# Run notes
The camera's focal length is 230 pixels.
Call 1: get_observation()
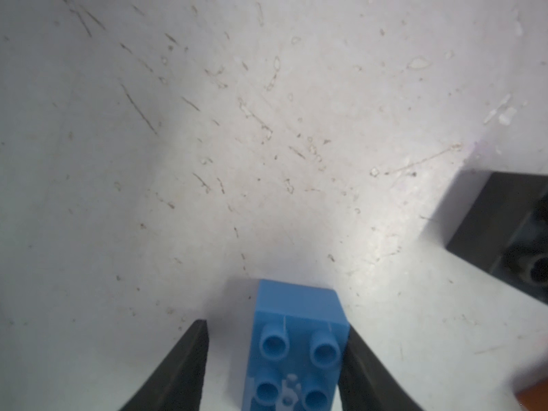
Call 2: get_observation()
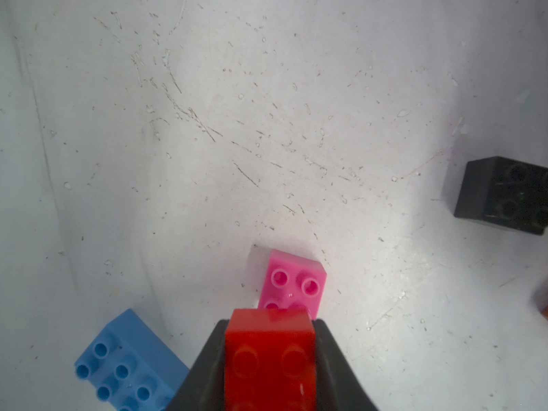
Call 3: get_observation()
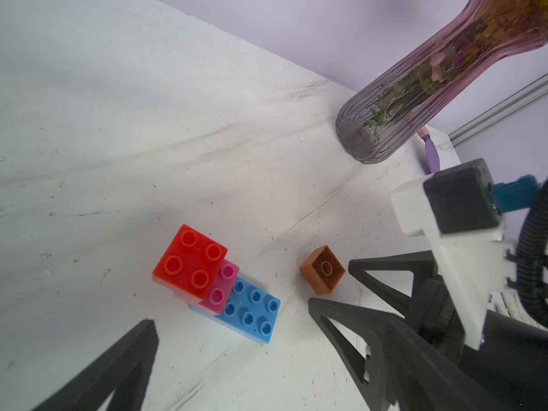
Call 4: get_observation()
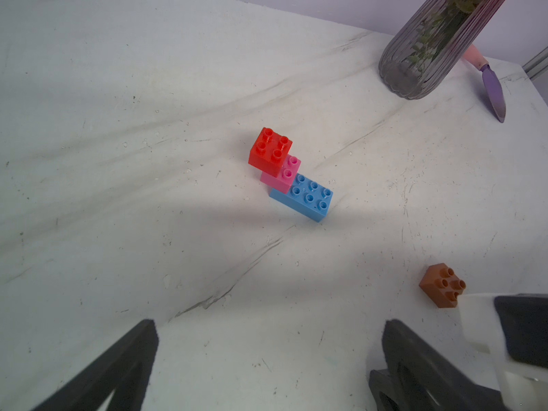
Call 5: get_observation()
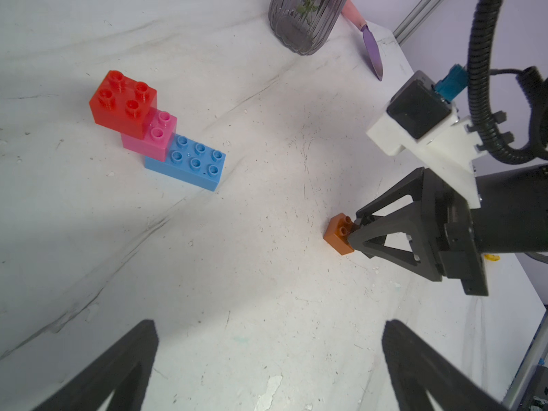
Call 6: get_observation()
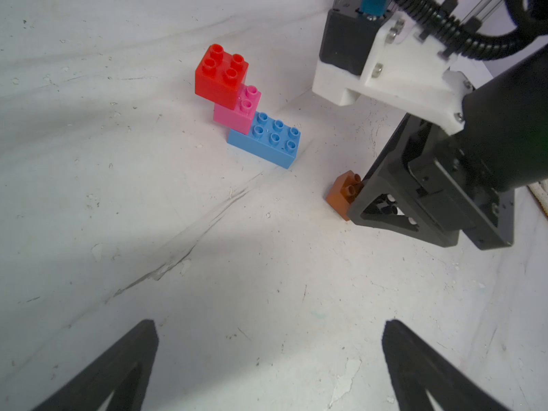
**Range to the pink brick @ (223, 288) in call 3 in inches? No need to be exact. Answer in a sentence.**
The image puts the pink brick @ (223, 288) in call 3 at a depth of 6 in.

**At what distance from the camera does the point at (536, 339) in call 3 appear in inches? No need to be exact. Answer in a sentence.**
The scene depth at the point at (536, 339) in call 3 is 5 in.

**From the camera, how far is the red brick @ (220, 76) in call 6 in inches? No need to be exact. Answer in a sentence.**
The scene depth at the red brick @ (220, 76) in call 6 is 7 in.

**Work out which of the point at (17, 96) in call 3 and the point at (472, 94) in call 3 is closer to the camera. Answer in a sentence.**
Of the point at (472, 94) in call 3 and the point at (17, 96) in call 3, the one nearer the lens is the point at (17, 96) in call 3.

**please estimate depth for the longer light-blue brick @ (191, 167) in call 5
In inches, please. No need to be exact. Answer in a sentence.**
Along the camera's viewing axis, the longer light-blue brick @ (191, 167) in call 5 is 8 in out.

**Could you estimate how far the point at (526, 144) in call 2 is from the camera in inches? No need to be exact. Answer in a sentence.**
The camera is separated from the point at (526, 144) in call 2 by 5 in.

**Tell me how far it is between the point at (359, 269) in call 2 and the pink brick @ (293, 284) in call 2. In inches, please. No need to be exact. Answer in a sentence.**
distance from the point at (359, 269) in call 2 to the pink brick @ (293, 284) in call 2 is roughly 2 in

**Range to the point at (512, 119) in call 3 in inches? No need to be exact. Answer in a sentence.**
The estimated depth of the point at (512, 119) in call 3 from the camera is 22 in.

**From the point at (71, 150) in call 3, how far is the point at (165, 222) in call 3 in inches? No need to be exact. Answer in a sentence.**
From the point at (71, 150) in call 3 to the point at (165, 222) in call 3 it is 3 in.

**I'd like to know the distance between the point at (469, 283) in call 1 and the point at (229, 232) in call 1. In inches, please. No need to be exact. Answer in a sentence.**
Between the point at (469, 283) in call 1 and the point at (229, 232) in call 1, the distance is 4 in.

